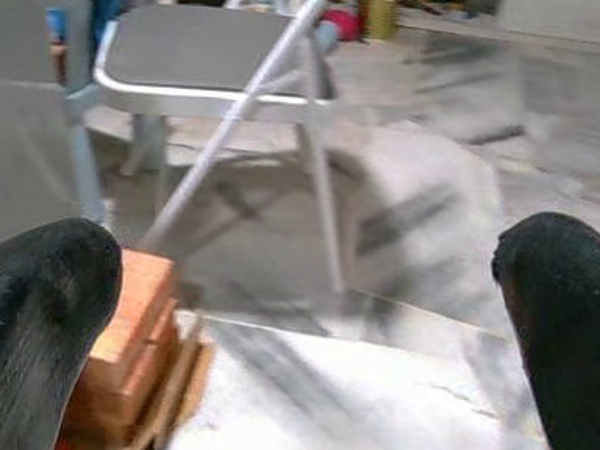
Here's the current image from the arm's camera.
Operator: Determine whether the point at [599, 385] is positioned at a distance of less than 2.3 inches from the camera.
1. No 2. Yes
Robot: 1
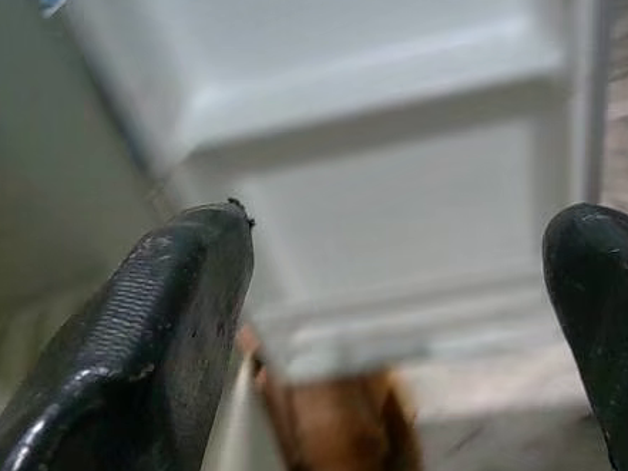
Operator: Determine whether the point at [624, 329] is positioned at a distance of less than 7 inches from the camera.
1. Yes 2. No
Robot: 1
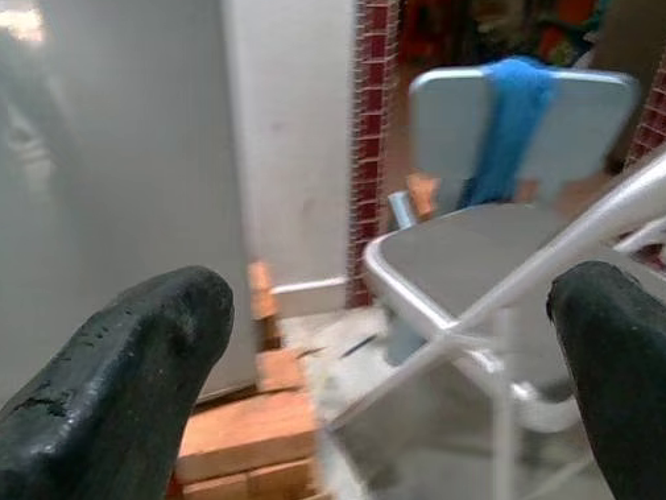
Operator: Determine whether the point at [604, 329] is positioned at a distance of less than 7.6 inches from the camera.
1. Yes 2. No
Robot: 1
